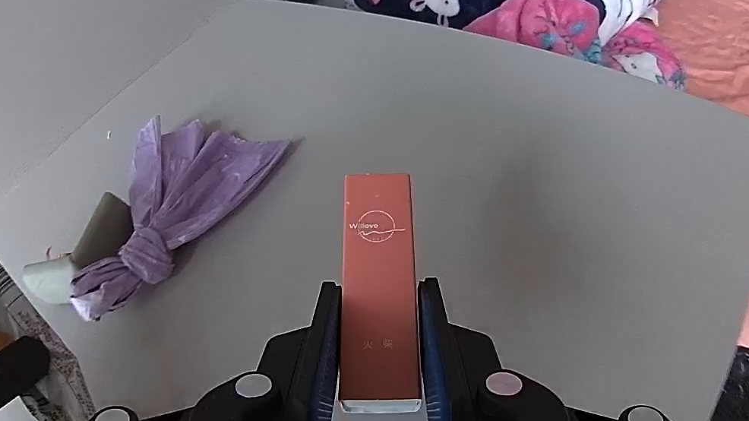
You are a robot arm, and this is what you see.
Any idea how wide the orange box is? Tell me briefly.
A gripper closing on the orange box needs an opening of about 0.7 inches.
The orange box is how far from the camera? Tell me briefly.
From the viewpoint of this photo, the orange box is 3.9 inches away.
